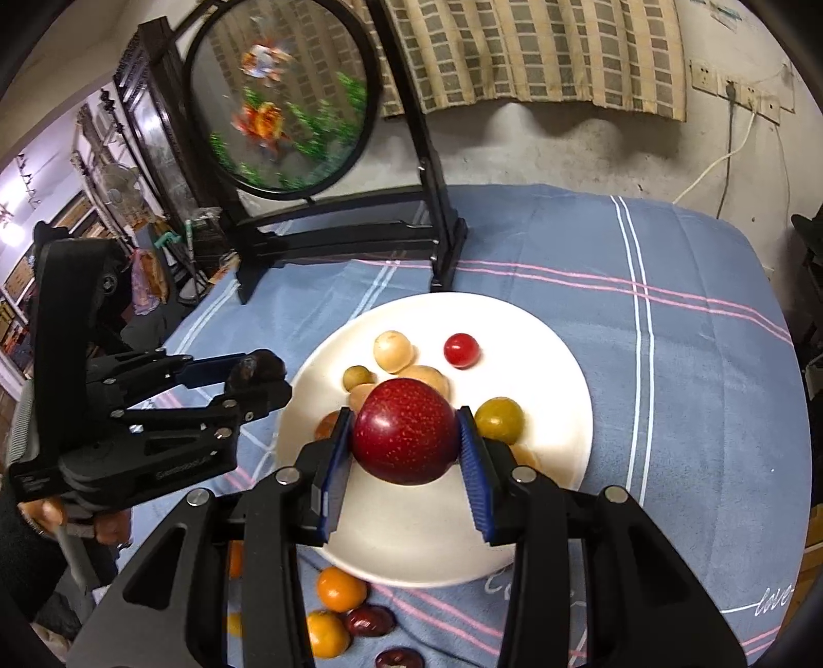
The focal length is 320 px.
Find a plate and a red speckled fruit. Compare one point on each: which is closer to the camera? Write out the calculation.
Plate: pixel (398, 536), depth ≈ 19.8 cm
Red speckled fruit: pixel (404, 439), depth ≈ 9.6 cm
Compare the depths: 9.6 < 19.8
Closer to the camera: red speckled fruit
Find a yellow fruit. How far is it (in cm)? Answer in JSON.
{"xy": [341, 592], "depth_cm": 16.0}
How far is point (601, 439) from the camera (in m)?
0.20
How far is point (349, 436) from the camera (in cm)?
10.8
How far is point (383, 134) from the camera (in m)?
0.90
